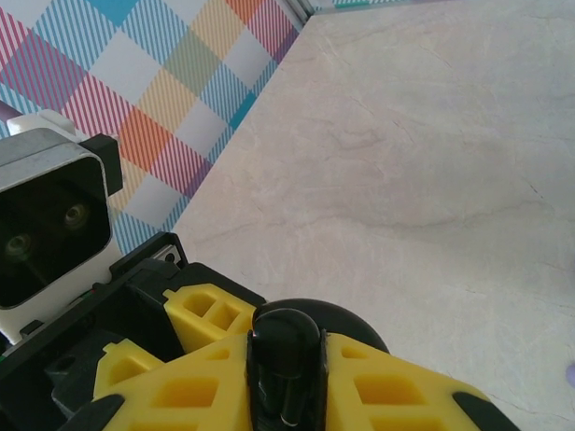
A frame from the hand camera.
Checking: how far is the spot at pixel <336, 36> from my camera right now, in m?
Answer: 0.658 metres
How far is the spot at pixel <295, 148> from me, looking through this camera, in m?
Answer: 0.586 metres
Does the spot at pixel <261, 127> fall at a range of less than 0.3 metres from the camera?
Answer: No
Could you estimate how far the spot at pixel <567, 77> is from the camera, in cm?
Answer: 38.2 centimetres
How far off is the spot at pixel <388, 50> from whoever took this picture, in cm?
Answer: 56.1 centimetres
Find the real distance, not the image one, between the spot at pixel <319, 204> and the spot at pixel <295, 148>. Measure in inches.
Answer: 5.0 inches
